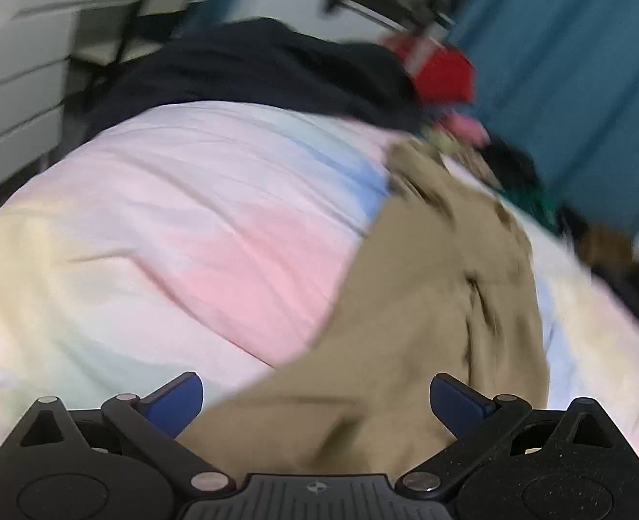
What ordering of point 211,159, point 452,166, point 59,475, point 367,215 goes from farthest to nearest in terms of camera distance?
point 452,166
point 367,215
point 211,159
point 59,475

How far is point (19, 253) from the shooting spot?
0.569 ft

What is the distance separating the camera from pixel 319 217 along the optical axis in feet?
1.127

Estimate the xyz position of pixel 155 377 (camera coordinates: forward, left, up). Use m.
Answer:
(0.173, 0.089, -0.062)

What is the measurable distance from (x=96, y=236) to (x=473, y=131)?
5.028 ft

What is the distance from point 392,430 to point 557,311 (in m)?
0.449

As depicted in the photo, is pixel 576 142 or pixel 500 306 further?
pixel 576 142

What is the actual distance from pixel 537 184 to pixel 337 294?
1504 millimetres

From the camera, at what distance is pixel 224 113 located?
0.403m

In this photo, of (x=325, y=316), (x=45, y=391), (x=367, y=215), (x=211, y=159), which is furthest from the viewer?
(x=367, y=215)

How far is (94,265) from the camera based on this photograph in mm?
197

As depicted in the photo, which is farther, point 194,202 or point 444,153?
point 444,153

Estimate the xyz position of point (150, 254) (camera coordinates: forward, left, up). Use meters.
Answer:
(0.223, 0.113, 0.005)

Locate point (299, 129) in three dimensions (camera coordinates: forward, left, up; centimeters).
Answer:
(45.8, 2.6, 17.4)

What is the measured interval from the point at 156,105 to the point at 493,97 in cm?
150.2

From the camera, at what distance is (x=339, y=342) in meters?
0.248

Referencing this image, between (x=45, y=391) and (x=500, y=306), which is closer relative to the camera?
(x=45, y=391)

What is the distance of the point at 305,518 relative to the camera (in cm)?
4.8

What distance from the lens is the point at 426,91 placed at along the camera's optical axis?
47.88 inches

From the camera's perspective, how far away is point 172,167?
0.950ft

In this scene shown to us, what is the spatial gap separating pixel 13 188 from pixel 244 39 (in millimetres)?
1053

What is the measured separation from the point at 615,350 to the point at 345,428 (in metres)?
0.732

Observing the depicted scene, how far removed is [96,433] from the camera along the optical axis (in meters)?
0.074
